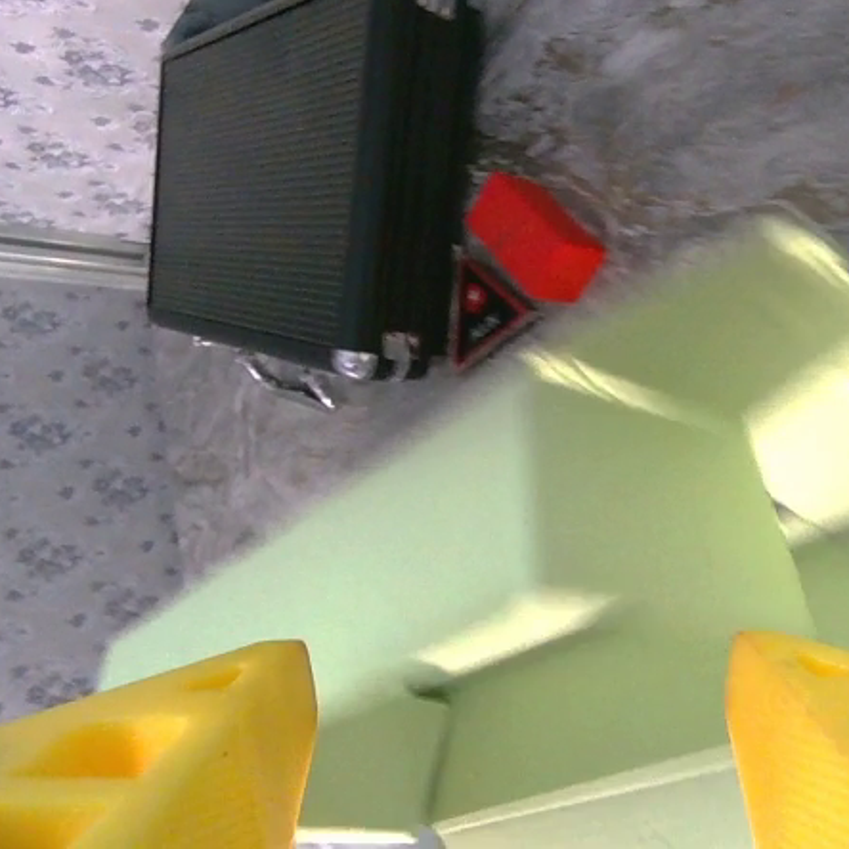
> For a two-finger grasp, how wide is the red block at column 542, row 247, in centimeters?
3.8 cm
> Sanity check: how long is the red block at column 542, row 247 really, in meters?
0.068 m
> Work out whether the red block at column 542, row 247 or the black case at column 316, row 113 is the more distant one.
the black case
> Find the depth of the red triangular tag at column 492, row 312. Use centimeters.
37.4 cm
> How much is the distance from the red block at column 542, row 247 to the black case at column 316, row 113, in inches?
6.1 in
